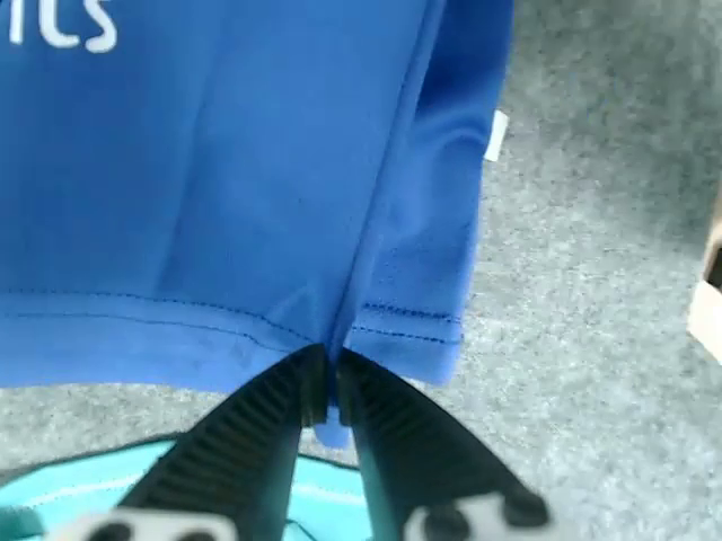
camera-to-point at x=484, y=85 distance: 5 in
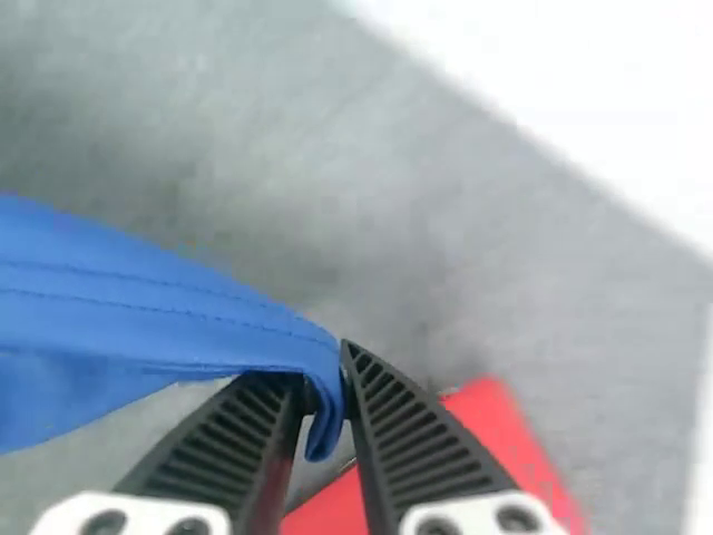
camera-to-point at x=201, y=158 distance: 13 in
